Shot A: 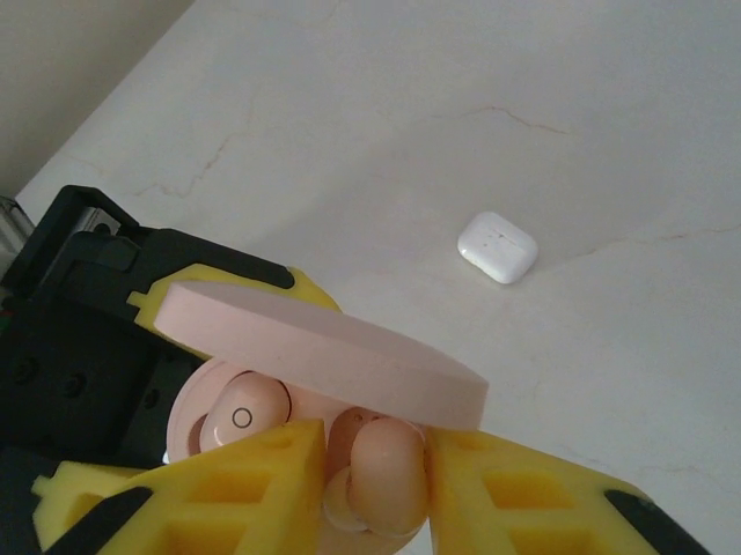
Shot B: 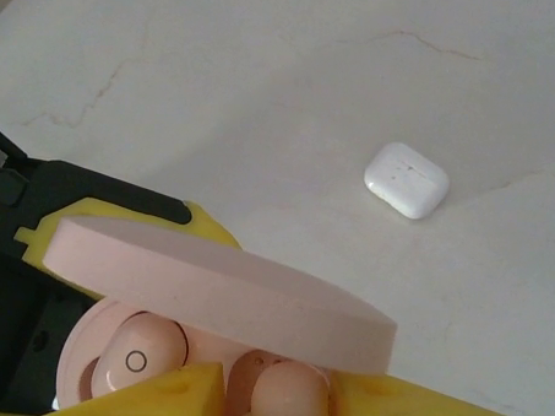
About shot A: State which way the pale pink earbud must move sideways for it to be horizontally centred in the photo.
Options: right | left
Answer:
right
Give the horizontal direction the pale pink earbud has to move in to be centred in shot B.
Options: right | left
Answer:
right
